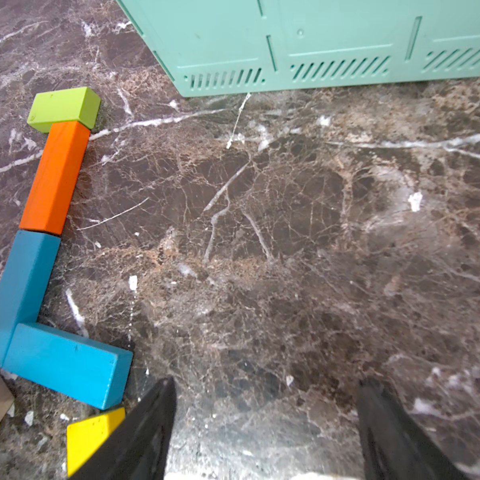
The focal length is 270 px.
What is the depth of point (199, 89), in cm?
20.8
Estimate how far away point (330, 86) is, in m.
0.185
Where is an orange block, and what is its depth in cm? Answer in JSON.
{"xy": [54, 176], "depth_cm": 21.3}
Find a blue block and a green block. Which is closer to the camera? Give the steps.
Blue block: at (24, 282), depth ≈ 19.5 cm
Green block: at (63, 109), depth ≈ 23.0 cm
Comparison: 19.5 < 23.0
Closer: blue block
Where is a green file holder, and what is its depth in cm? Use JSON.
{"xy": [381, 41], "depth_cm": 15.1}
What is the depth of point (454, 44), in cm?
14.7
